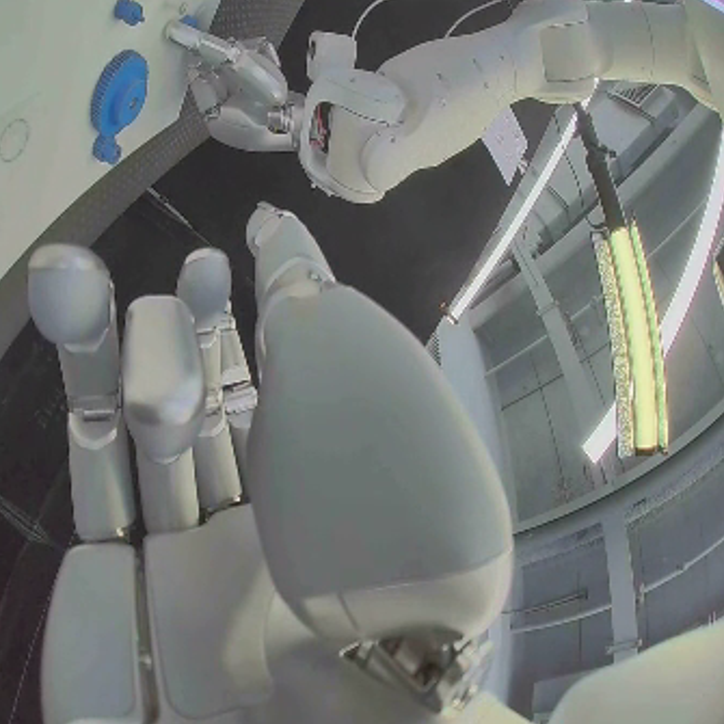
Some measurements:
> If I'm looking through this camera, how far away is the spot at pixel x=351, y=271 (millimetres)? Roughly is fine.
1145 millimetres.
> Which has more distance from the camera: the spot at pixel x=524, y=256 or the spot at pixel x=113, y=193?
The spot at pixel x=524, y=256.
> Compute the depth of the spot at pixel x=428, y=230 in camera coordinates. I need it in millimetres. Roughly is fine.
1139 millimetres.
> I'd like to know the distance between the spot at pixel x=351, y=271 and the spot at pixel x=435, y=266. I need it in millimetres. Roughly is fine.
375 millimetres.
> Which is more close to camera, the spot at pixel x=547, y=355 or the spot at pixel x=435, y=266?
The spot at pixel x=435, y=266.
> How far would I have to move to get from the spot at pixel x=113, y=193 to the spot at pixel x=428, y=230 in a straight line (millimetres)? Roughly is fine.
1103 millimetres.
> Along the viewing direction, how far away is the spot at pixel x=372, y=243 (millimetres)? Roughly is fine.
1108 millimetres.
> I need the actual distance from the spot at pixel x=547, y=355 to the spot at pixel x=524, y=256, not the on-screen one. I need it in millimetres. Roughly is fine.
884 millimetres.
